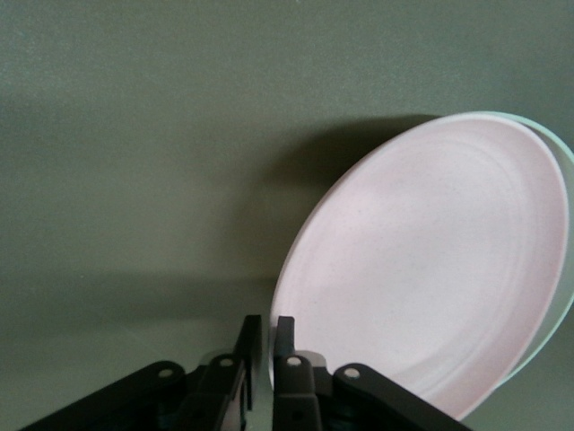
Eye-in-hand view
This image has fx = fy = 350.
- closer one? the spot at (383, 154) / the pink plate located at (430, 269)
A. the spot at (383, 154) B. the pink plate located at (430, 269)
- A
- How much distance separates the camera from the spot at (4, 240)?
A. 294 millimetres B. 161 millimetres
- B
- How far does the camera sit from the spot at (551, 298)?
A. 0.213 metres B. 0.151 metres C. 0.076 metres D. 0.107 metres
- A
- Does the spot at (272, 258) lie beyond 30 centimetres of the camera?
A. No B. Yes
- A
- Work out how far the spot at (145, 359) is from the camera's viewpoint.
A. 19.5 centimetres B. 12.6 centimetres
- A
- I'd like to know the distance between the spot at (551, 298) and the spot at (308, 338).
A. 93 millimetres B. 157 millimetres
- B
